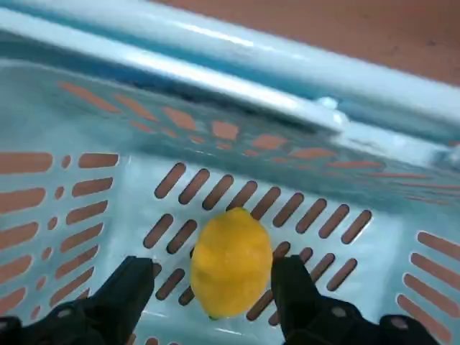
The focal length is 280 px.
Verify: width of the yellow fruit located at <230, 261> > 5.3 inches? (yes/no)

No.

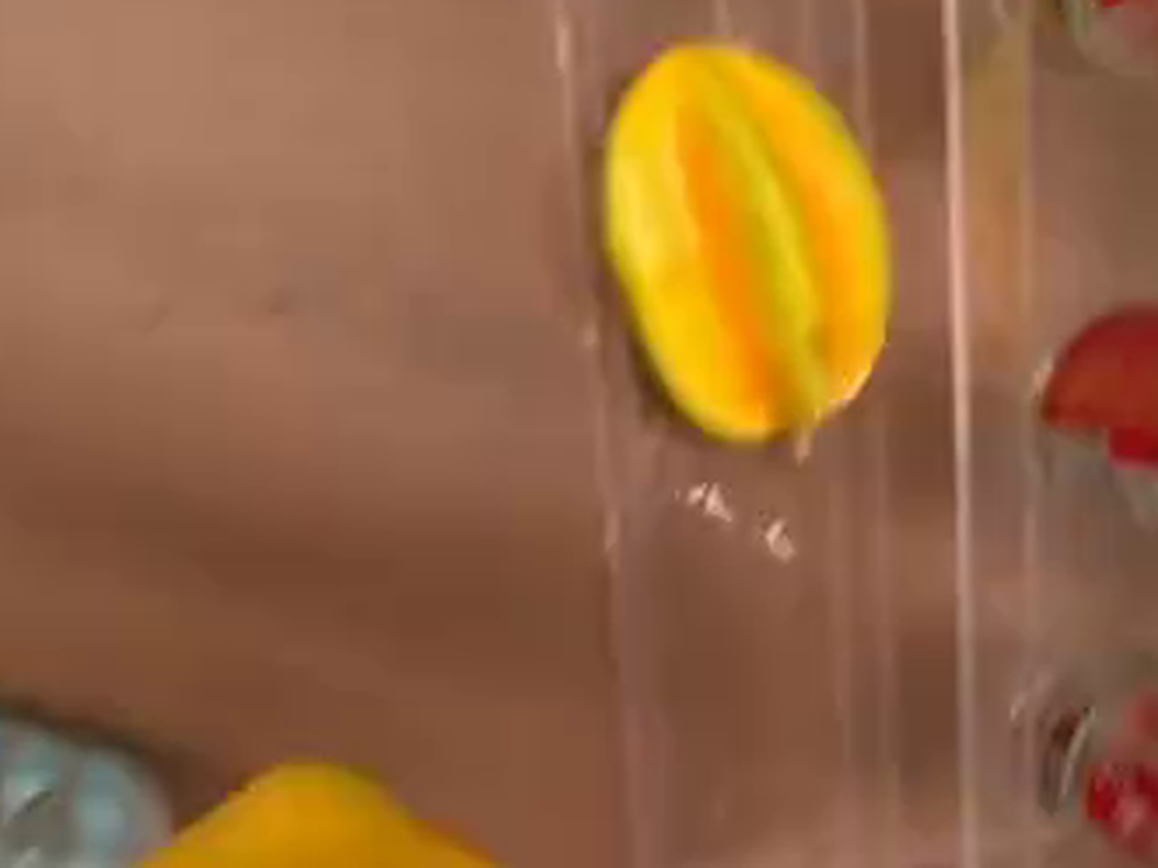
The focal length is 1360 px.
Verify: width of the yellow striped fruit located at <746, 236> > 1 inch? (yes/no)

Yes.

